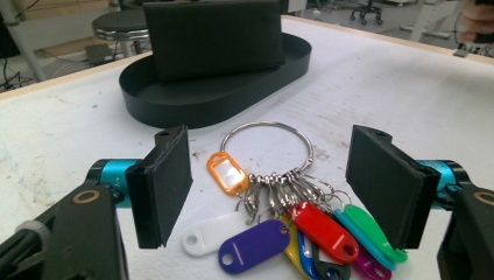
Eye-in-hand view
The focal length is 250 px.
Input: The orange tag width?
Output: Approx. 2.2 cm.
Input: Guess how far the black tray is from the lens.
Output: Approx. 26.6 cm.
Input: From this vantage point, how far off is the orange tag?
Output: Approx. 21.6 cm.
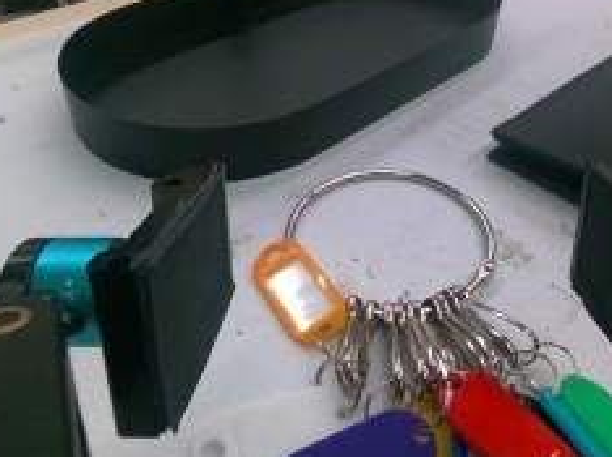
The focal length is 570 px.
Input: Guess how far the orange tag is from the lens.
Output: Approx. 21.1 cm.
